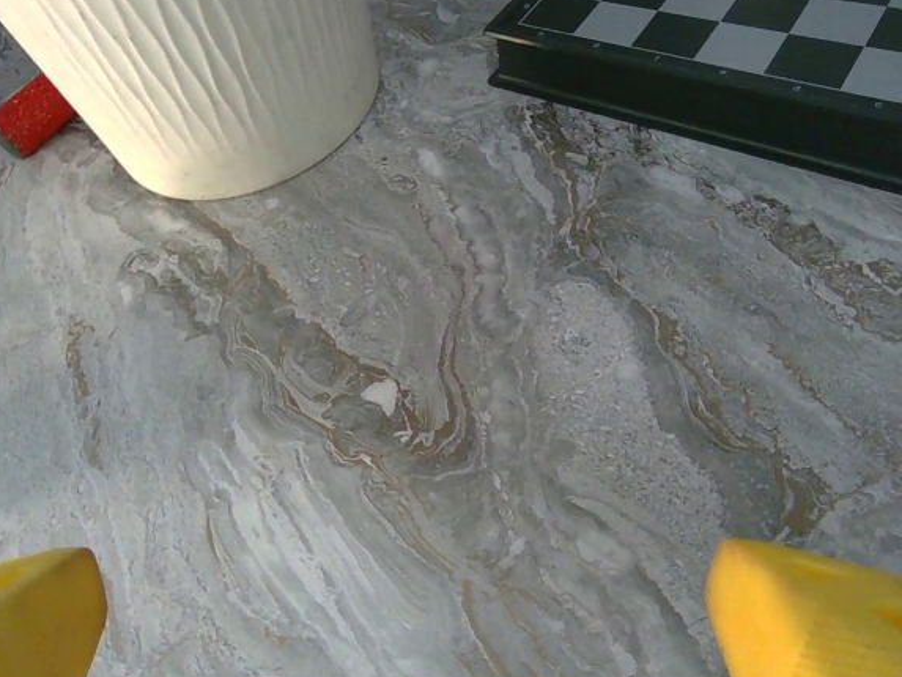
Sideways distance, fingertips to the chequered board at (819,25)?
Maybe 24.8 cm to the right.
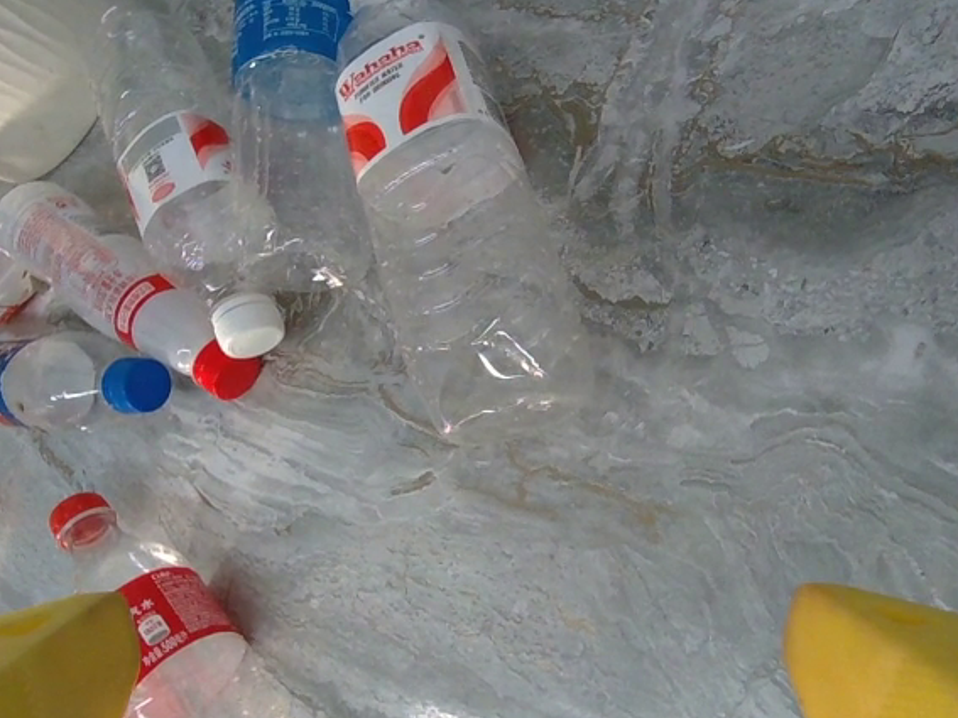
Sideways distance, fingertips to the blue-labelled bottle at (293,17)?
Maybe 7.3 cm to the left.
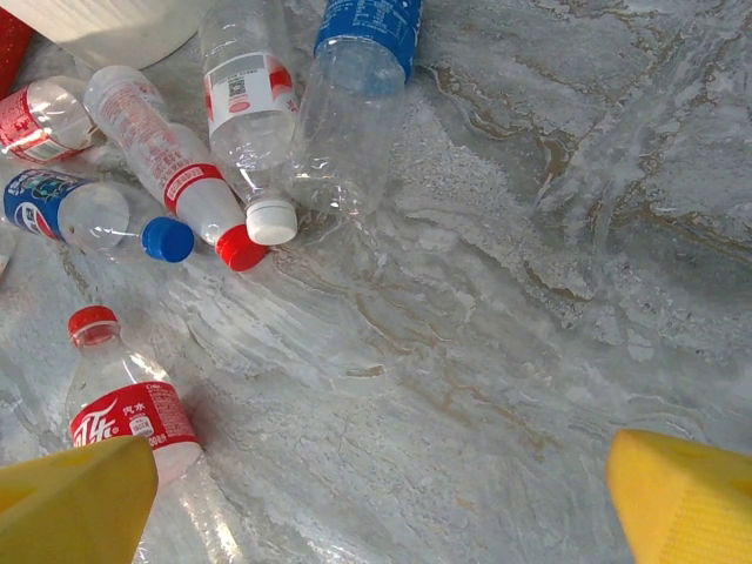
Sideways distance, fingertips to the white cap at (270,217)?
Maybe 6.7 cm to the left.
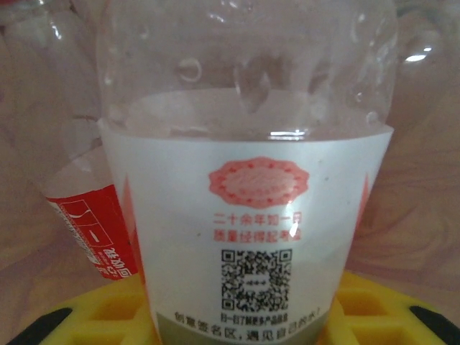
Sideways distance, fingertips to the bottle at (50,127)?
Maybe 7.5 cm to the left.
